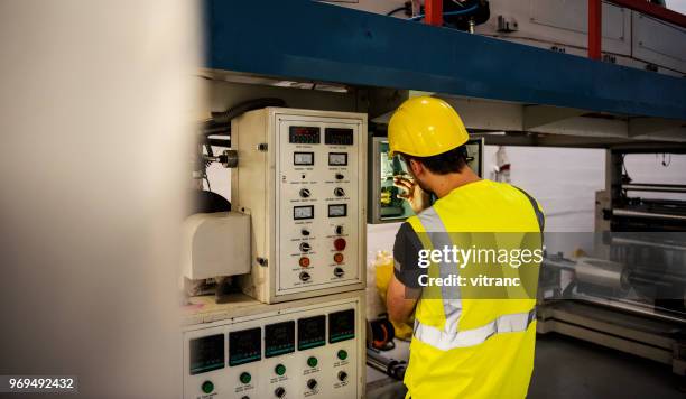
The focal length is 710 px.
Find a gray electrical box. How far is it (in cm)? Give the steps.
Position in the image: (395, 167)
Endpoints: (368, 195), (482, 145)
Size in pixels = √((482 - 368)² + (195 - 145)²) = 124 px
Real size ≈ 54.7 cm
Depth = focal length × real size / size in pixels = 710 × 54.7 / 124 = 313.2 cm
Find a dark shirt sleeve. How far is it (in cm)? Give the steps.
Position in the image: (407, 257)
Endpoints: (405, 222), (410, 287)
Size in pixels = √((410 - 405)² + (287 - 222)²) = 65 px
Real size ≈ 20.0 cm
Depth = focal length × real size / size in pixels = 710 × 20.0 / 65 = 218.5 cm
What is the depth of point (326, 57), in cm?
216.8
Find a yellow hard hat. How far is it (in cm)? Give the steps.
Position in the image: (425, 128)
Endpoints: (388, 130), (463, 126)
Size in pixels = √((463 - 388)² + (130 - 126)²) = 75 px
Real size ≈ 25.1 cm
Depth = focal length × real size / size in pixels = 710 × 25.1 / 75 = 237.6 cm
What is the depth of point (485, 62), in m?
2.608
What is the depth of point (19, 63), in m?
1.801
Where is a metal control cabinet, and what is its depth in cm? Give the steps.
Position in the image: (303, 200)
Endpoints: (296, 110), (307, 296)
Size in pixels = √((307 - 296)² + (296 - 110)²) = 186 px
Real size ≈ 68.2 cm
Depth = focal length × real size / size in pixels = 710 × 68.2 / 186 = 260.3 cm
